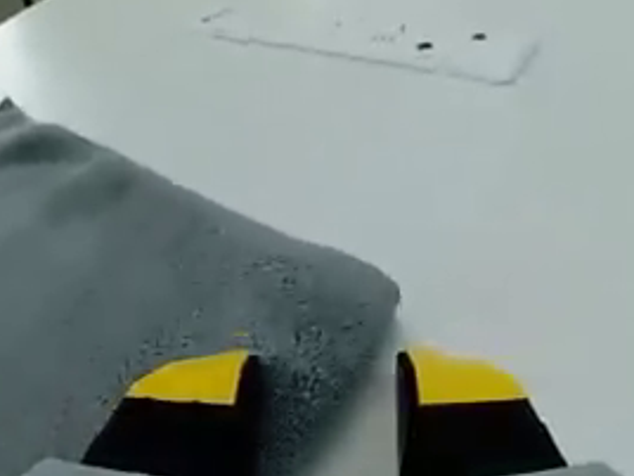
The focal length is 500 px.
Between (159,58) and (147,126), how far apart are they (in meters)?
0.11

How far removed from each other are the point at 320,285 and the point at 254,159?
9.7cm

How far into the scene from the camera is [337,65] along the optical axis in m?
0.28

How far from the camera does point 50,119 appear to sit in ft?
1.04

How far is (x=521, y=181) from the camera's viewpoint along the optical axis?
0.19 meters

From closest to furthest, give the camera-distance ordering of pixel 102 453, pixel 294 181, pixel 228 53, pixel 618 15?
pixel 102 453, pixel 294 181, pixel 618 15, pixel 228 53

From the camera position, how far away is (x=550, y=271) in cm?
15.5

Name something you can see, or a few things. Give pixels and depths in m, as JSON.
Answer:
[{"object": "flat white plate", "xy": [370, 41], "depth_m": 0.295}, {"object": "towel", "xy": [27, 337], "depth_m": 0.170}]

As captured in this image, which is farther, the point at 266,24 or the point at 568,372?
the point at 266,24

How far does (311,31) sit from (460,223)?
20.6 centimetres

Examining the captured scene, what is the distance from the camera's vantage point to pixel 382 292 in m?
0.15

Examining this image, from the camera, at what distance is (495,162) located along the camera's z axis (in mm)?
197

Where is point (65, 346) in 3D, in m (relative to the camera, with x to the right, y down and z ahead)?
(-0.090, 0.044, 0.164)

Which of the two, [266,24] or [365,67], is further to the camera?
[266,24]

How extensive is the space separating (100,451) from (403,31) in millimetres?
293

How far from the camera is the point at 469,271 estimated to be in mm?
164

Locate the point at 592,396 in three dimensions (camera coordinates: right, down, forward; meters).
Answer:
(0.076, 0.049, 0.122)

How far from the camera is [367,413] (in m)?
0.14
